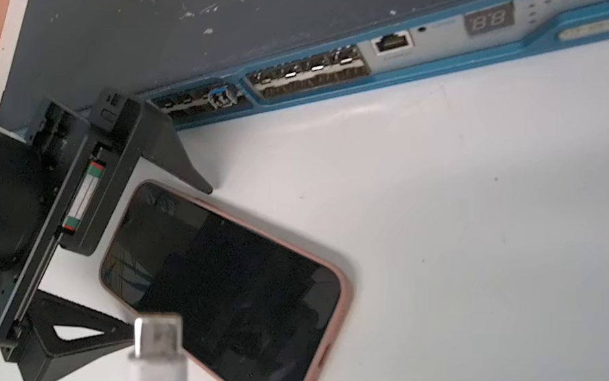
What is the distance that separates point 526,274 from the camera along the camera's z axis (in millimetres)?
216

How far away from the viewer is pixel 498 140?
236mm

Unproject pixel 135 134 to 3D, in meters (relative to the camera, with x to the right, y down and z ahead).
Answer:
(-0.071, -0.022, 0.185)

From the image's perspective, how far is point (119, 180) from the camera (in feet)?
0.606

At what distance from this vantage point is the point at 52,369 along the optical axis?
0.189 metres

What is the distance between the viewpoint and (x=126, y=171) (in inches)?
7.31

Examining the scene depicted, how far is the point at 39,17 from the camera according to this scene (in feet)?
1.165

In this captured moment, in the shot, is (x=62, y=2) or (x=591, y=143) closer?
(x=591, y=143)

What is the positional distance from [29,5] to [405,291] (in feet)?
1.237

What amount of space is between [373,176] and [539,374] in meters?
0.096

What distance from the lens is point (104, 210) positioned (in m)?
0.183

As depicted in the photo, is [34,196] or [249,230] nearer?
[34,196]

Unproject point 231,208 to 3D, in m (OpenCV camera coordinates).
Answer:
(-0.044, 0.010, 0.273)

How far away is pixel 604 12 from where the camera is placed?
22.1 centimetres

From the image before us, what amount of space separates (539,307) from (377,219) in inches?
2.61

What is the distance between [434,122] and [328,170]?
5.1 centimetres

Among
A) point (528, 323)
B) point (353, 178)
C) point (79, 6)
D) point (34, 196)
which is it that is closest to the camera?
point (34, 196)

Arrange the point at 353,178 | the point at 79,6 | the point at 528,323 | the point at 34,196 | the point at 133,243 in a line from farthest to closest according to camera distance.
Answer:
the point at 79,6
the point at 133,243
the point at 353,178
the point at 528,323
the point at 34,196

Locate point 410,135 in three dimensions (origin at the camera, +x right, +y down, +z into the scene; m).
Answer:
(0.046, -0.025, 0.250)

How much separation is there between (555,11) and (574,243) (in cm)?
8.6

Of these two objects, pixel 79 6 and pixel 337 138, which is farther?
pixel 79 6

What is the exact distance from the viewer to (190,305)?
0.846 feet

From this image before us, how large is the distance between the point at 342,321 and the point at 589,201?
101 mm
